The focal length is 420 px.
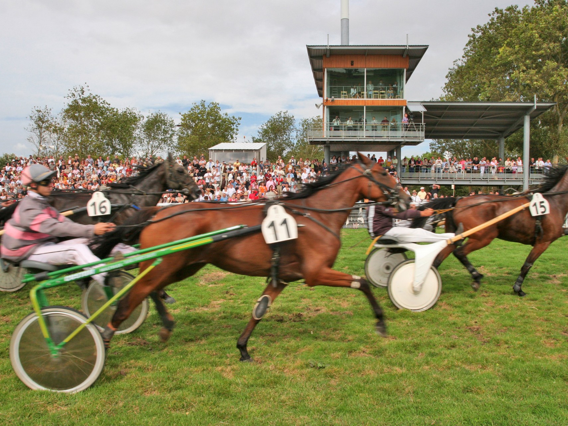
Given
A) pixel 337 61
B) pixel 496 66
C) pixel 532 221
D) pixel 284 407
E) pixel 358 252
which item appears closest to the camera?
pixel 284 407

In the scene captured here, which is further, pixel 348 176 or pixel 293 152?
pixel 293 152

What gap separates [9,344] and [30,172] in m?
2.17

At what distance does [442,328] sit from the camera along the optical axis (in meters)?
5.20

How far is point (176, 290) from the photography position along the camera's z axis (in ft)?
24.3

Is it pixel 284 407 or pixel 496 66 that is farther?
pixel 496 66

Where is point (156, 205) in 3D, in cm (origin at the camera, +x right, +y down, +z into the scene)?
(-243, -15, 801)

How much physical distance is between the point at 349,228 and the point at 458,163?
15.3 meters

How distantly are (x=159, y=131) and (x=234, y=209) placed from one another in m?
41.6

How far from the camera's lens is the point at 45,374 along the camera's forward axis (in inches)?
149

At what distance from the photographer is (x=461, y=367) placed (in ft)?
13.3

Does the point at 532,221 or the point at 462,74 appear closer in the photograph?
the point at 532,221

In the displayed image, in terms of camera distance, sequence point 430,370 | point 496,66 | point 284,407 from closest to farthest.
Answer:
point 284,407 < point 430,370 < point 496,66

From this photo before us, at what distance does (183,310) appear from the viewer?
243 inches

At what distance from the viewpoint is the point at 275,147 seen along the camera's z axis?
169ft

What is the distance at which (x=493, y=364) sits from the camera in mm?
4121

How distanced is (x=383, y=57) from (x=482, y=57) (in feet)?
44.7

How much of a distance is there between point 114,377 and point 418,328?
352 cm

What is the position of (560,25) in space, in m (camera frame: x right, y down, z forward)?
(19.44, -13.22, 28.88)

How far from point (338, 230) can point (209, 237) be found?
146cm

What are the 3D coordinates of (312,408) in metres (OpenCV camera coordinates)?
(0.23, 1.58, 3.36)

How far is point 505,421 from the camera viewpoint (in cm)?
310

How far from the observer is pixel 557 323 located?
5322 mm
